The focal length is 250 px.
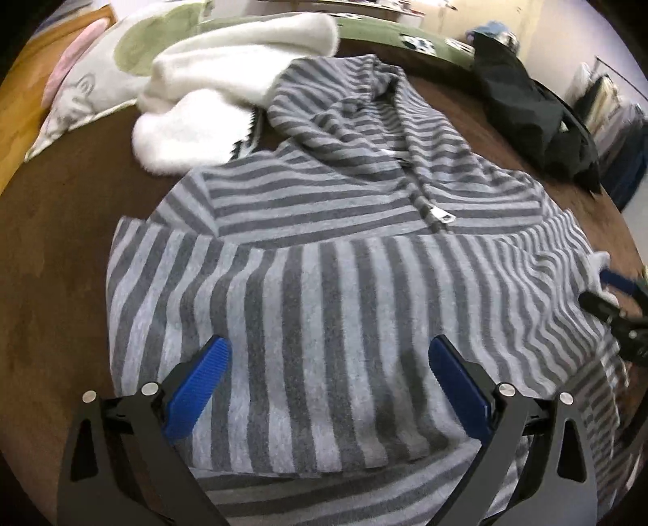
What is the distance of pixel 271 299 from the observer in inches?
4.82

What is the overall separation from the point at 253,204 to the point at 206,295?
8.4 cm

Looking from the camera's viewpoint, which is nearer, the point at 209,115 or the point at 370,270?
the point at 370,270

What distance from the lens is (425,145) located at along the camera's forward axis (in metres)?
0.228

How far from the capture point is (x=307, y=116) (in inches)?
8.91

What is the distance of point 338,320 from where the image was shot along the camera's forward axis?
122 millimetres

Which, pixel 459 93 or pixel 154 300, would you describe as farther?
pixel 459 93

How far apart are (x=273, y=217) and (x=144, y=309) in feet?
0.349

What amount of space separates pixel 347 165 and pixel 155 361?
0.203m

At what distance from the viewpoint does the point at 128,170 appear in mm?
204

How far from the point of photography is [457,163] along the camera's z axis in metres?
0.217

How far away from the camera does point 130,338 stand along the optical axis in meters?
0.093

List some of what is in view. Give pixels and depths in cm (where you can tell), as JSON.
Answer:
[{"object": "white fluffy garment", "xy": [226, 81], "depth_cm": 22.0}, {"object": "striped hoodie", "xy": [324, 250], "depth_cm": 14.6}, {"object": "brown bed cover", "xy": [61, 226]}, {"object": "zipper", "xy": [439, 216], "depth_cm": 18.1}]

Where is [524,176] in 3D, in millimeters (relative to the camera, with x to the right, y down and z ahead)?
(250, -115, 223)

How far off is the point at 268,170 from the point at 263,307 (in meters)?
0.125

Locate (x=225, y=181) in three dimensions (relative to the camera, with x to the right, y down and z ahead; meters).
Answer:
(-0.082, -0.070, 0.182)

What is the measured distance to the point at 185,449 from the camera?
0.270ft

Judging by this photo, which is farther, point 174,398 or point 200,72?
point 200,72
